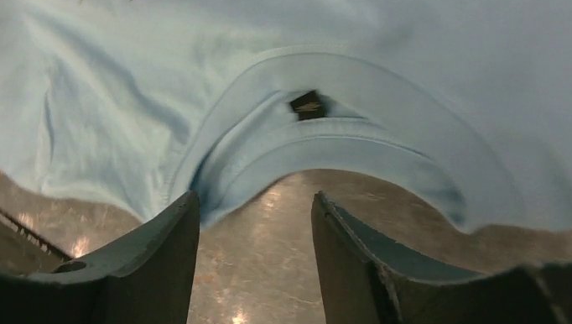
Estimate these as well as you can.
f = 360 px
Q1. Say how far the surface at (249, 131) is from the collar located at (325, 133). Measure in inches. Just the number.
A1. 1.7

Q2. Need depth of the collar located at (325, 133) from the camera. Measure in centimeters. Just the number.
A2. 18.7

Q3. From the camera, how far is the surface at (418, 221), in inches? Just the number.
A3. 6.9

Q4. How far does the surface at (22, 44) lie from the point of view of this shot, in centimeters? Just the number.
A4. 27.4

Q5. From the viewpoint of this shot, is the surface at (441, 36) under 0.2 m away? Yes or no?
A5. yes

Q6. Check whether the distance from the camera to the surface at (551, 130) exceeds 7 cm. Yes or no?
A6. yes

